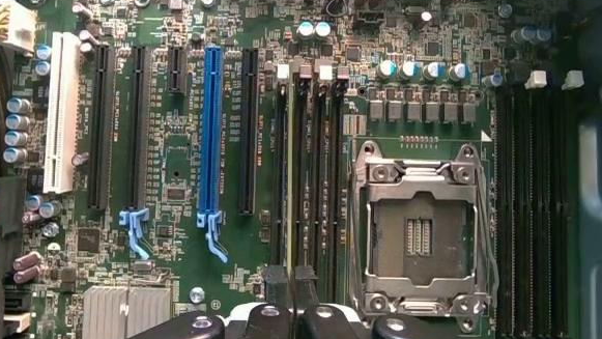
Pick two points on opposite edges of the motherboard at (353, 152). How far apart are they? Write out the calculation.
True size ≈ 29.9 cm
Opposite edges: (14, 168), (544, 144)
Size in pixels = sqrt((544 - 14)^2 + (168 - 144)^2) = 531 px
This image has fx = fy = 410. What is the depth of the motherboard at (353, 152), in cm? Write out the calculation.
Depth = focal length * true size / size in pixels = 410 * 29.9 / 531 = 23.1 cm
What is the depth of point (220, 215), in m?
0.221
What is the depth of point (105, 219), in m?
0.227
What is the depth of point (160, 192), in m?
0.228
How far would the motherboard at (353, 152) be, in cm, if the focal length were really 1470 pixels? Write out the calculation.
Depth = focal length * true size / size in pixels = 1470 * 29.9 / 531 = 82.8 cm
